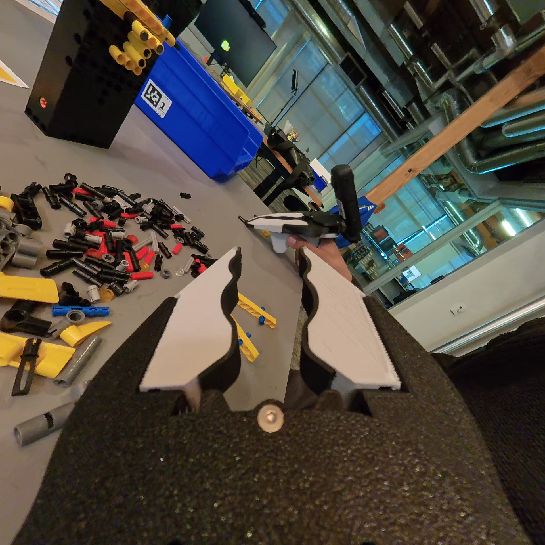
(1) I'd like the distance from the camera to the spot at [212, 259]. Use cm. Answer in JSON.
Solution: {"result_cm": 24.5}
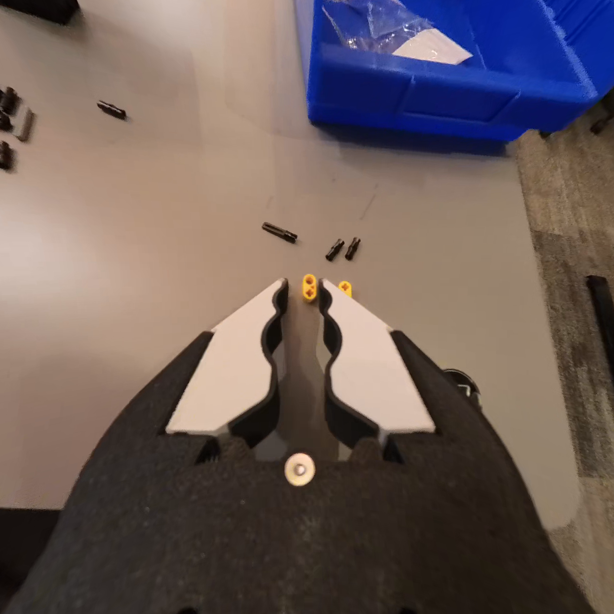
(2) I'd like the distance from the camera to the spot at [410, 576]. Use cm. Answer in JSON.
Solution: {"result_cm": 4.0}
